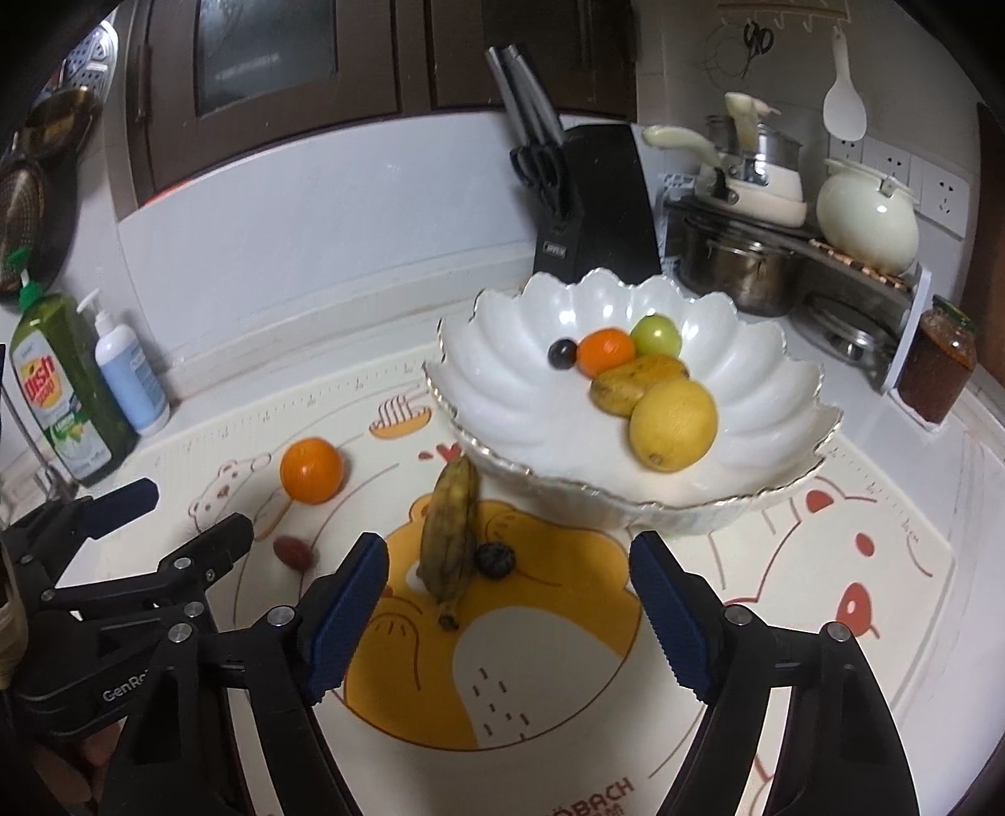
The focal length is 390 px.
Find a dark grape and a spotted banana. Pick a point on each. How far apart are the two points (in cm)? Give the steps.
Dark grape: at (496, 560), depth ~ 19.2 cm
Spotted banana: at (451, 533), depth ~ 19.2 cm
Gap across the image ~ 2.7 cm
Depth gap = 19.2 - 19.2 = 0.0 cm
Straight-line distance = sqrt(gap across the image**2 + depth gap**2) = sqrt(2.7**2 + 0.0**2) = 2.7 cm
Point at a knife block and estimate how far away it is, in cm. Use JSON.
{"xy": [590, 206], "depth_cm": 36.3}
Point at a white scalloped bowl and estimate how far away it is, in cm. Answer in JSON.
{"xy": [514, 403], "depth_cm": 29.2}
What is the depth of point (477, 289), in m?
0.48
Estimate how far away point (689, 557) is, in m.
0.20
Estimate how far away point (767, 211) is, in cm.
35.6
